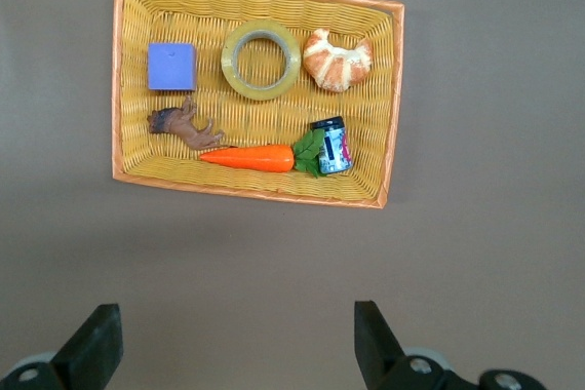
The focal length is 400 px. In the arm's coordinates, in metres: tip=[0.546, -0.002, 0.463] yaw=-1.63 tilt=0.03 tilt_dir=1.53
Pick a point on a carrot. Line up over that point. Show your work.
Carrot: pixel (266, 157)
Where the gripper would land: (263, 169)
Gap right in the picture ~ 0.004 m
Gap up in the picture ~ 0.019 m
Picture right, in the arm's axes = (cos(yaw), sin(yaw)) = (cos(-1.63), sin(-1.63)) = (-0.059, -0.998)
Picture up, in the arm's axes = (-sin(yaw), cos(yaw)) = (0.998, -0.059)
Move = gap right * picture right + gap up * picture up = 0.004 * (-0.059, -0.998) + 0.019 * (0.998, -0.059) = (0.019, -0.005) m
Target = tip + move = (0.546, -0.002) + (0.019, -0.005) = (0.565, -0.007) m
Distance to move = sqrt(0.019**2 + (-0.005)**2) = 0.01965 m
Lined up to begin with (within 0.02 m)? 0.01965 < 0.02, so yes
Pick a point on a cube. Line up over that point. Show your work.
Cube: pixel (172, 60)
Where the gripper would land: (263, 169)
Gap right in the picture ~ -0.120 m
Gap up in the picture ~ 0.158 m
Picture right, in the arm's axes = (cos(yaw), sin(yaw)) = (cos(-1.63), sin(-1.63)) = (-0.059, -0.998)
Picture up, in the arm's axes = (-sin(yaw), cos(yaw)) = (0.998, -0.059)
Move = gap right * picture right + gap up * picture up = -0.120 * (-0.059, -0.998) + 0.158 * (0.998, -0.059) = (0.165, 0.110) m
Target = tip + move = (0.546, -0.002) + (0.165, 0.110) = (0.711, 0.108) m
Distance to move = sqrt(0.165**2 + 0.110**2) = 0.198 m
Lined up to begin with (within 0.02 m)? 0.198 >= 0.02, so no
